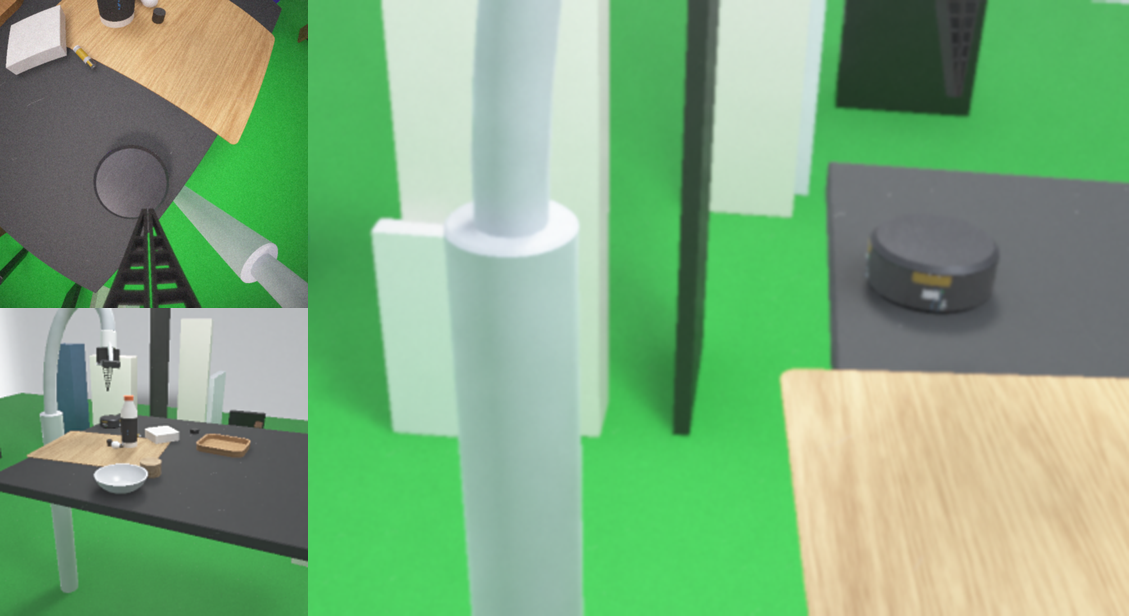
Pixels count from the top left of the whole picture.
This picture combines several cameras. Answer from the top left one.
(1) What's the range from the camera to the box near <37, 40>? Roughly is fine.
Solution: 7 in
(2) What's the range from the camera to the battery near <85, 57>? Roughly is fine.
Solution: 8 in
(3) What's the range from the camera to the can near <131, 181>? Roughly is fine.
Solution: 7 in
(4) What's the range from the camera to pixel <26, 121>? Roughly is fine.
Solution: 8 in
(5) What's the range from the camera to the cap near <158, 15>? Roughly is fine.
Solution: 8 in
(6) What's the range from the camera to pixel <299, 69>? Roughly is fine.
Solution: 52 in
